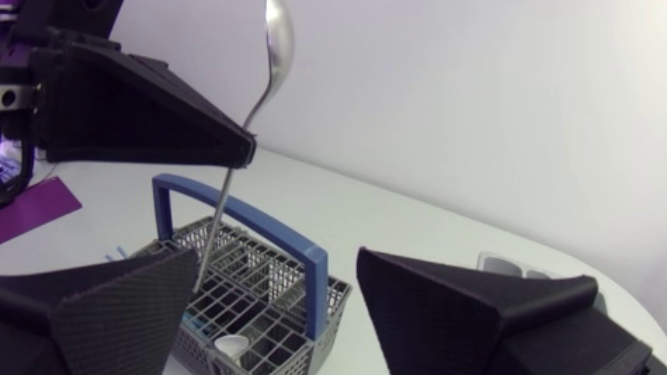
depth of the basket @ (252, 319) 279 millimeters
depth of the point at (339, 44) 733 millimeters
depth of the point at (525, 207) 652 millimeters
depth of the point at (343, 233) 612 millimeters
depth of the point at (25, 97) 74 millimeters
depth of the point at (215, 96) 1001 millimeters
The point at (101, 253) is how far from the camera? 447 millimeters
